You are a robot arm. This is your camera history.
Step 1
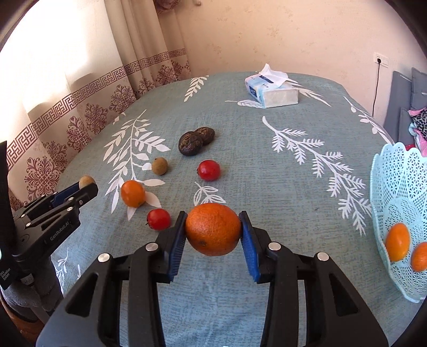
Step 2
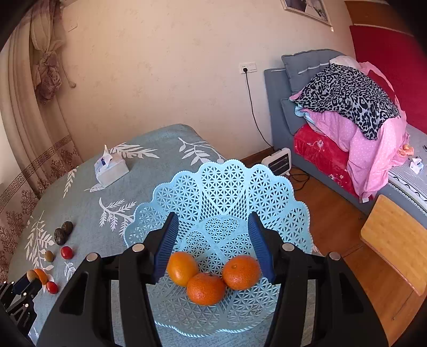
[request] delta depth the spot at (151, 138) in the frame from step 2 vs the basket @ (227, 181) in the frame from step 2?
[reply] 0.324 m
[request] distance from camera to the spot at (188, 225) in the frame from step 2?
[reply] 0.234 m
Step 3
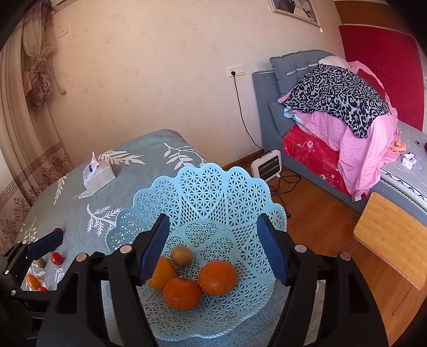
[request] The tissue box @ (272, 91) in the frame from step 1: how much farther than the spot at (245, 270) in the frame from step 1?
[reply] 0.168 m
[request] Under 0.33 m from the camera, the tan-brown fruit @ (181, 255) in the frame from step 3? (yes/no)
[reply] yes
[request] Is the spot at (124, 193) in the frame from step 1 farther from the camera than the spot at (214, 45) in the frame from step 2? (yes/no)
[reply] no
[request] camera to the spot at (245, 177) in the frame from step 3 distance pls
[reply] 0.194 m
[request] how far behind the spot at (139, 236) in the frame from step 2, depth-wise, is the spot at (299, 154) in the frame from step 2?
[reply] 1.078 m
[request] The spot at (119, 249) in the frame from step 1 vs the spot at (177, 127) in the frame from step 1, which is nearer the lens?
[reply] the spot at (119, 249) in the frame from step 1
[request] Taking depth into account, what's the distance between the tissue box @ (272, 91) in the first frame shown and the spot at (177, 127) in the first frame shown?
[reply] 0.224 m
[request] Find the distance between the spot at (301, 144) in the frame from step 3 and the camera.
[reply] 1.141 m
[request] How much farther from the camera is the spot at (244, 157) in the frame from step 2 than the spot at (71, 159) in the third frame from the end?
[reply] 1.199 m
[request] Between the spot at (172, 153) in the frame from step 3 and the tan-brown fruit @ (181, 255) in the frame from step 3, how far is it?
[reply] 0.328 m
